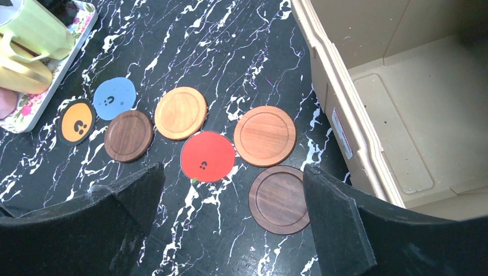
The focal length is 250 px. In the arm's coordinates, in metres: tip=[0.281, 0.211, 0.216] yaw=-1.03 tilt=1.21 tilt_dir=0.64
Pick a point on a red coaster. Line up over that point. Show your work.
Red coaster: at (207, 152)
Spot straight below the gripper: (275, 199)
Error right in the image ≈ -0.098 m
Error up in the image ≈ 0.073 m
Image right, in the arm's axes = (cos(yaw), sin(yaw)) = (cos(-1.03), sin(-1.03)) = (0.515, -0.857)
Image up, in the arm's axes = (-sin(yaw), cos(yaw)) = (0.857, 0.515)
Move = error right · image right + error up · image up = -0.098 · (0.515, -0.857) + 0.073 · (0.857, 0.515) = (0.012, 0.122) m
Target = tip + move = (0.281, 0.211) + (0.012, 0.122) = (0.293, 0.333) m
Distance to move = √(0.012² + 0.122²) = 0.123 m
Lined up to begin with (within 0.02 m)? 0.123 ≥ 0.02, so no
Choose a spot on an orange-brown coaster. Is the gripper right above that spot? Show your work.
Orange-brown coaster: at (265, 133)
Spot straight below the gripper: (275, 199)
Error right in the image ≈ -0.010 m
Error up in the image ≈ 0.092 m
Image right, in the arm's axes = (cos(yaw), sin(yaw)) = (cos(-1.03), sin(-1.03)) = (0.515, -0.857)
Image up, in the arm's axes = (-sin(yaw), cos(yaw)) = (0.857, 0.515)
Move = error right · image right + error up · image up = -0.010 · (0.515, -0.857) + 0.092 · (0.857, 0.515) = (0.074, 0.056) m
Target = tip + move = (0.281, 0.211) + (0.074, 0.056) = (0.355, 0.267) m
Distance to move = √(0.074² + 0.056²) = 0.093 m
Lined up (within 0.02 m)? 0.093 ≥ 0.02, so no
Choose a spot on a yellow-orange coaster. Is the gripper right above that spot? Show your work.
Yellow-orange coaster: at (180, 115)
Spot straight below the gripper: (275, 199)
Error right in the image ≈ -0.144 m
Error up in the image ≈ 0.135 m
Image right, in the arm's axes = (cos(yaw), sin(yaw)) = (cos(-1.03), sin(-1.03)) = (0.515, -0.857)
Image up, in the arm's axes = (-sin(yaw), cos(yaw)) = (0.857, 0.515)
Move = error right · image right + error up · image up = -0.144 · (0.515, -0.857) + 0.135 · (0.857, 0.515) = (0.042, 0.193) m
Target = tip + move = (0.281, 0.211) + (0.042, 0.193) = (0.323, 0.404) m
Distance to move = √(0.042² + 0.193²) = 0.198 m
Lined up (within 0.02 m)? 0.198 ≥ 0.02, so no
